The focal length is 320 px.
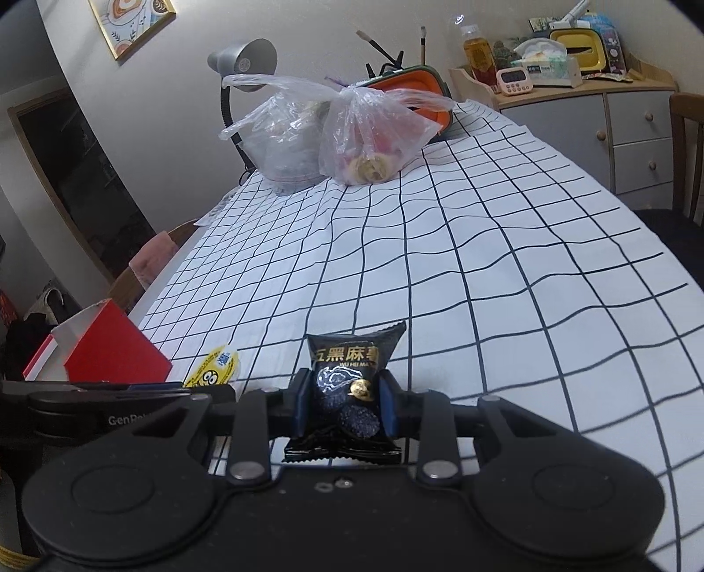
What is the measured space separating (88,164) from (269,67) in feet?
10.46

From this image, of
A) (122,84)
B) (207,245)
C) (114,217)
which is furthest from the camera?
(114,217)

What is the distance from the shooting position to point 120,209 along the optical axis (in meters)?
2.87

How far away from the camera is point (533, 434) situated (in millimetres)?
70

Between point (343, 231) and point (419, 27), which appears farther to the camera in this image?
point (419, 27)

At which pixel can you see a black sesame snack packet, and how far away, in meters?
(352, 387), 0.124 meters

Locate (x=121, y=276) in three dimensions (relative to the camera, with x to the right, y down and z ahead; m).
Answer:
(-0.616, -0.063, 0.749)

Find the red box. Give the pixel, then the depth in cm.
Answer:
(115, 352), 27.0 cm

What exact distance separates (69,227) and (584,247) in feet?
8.06

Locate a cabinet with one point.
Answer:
(616, 131)

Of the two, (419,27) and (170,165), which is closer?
(419,27)

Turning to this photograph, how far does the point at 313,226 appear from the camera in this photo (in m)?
0.45

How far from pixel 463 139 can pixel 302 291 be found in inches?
15.35

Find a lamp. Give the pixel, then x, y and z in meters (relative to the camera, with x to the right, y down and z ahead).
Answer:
[242,61], at (-0.227, -0.522, 0.554)

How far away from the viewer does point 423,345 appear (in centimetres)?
21.8

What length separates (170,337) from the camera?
39.6 cm

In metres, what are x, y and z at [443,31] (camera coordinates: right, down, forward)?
(0.277, -0.755, 0.660)

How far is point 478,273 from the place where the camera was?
243 millimetres

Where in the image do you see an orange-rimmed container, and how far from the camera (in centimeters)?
(413, 83), 45.6 centimeters

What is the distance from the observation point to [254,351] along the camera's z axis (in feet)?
0.96

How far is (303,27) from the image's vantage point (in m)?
0.70

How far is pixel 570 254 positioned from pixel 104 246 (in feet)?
12.61

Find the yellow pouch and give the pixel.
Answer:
(213, 367)
